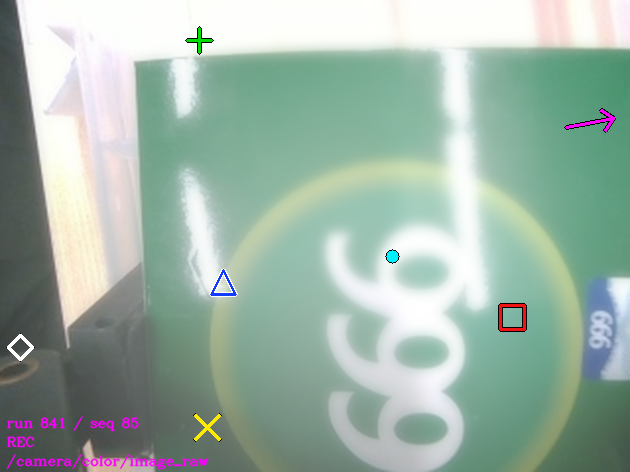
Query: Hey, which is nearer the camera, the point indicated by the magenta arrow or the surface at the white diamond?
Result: the point indicated by the magenta arrow
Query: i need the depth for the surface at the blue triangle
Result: 6.8cm
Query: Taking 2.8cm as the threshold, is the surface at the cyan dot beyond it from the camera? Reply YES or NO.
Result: YES
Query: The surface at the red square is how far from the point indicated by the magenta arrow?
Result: 3.3cm
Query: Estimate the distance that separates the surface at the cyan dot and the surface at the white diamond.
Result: 28.8cm
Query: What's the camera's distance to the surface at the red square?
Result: 6.4cm
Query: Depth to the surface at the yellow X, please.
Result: 7.2cm
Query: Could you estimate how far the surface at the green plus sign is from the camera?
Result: 20.6cm
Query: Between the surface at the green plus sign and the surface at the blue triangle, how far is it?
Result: 17.6cm
